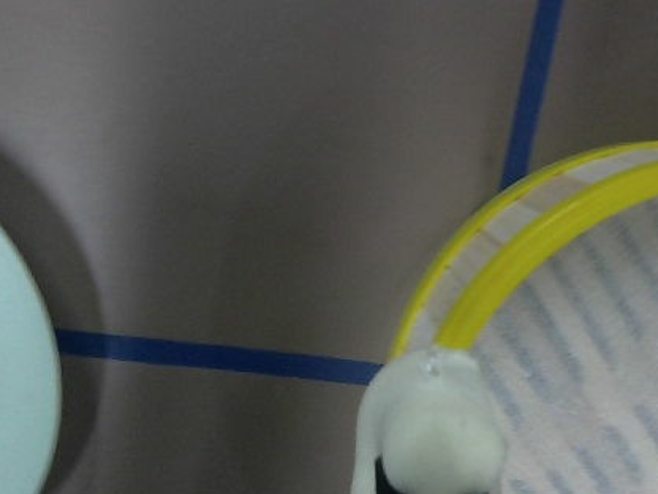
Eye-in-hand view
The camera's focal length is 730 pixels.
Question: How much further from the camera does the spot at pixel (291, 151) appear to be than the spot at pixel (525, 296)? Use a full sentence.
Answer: Relative to the spot at pixel (525, 296), the spot at pixel (291, 151) is further back by 0.068 m.

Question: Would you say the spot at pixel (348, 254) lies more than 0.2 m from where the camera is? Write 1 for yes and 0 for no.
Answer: 1

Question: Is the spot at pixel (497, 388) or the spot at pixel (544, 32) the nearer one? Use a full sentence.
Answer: In the depth comparison of the spot at pixel (497, 388) and the spot at pixel (544, 32), the closer one is the spot at pixel (497, 388).

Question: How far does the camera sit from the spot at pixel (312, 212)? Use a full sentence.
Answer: The estimated depth of the spot at pixel (312, 212) from the camera is 0.276 m.

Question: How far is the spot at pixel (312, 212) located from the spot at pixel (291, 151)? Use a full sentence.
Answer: The distance of the spot at pixel (312, 212) from the spot at pixel (291, 151) is about 0.024 m.

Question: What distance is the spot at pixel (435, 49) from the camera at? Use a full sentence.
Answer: In camera coordinates, the spot at pixel (435, 49) has a depth of 0.267 m.

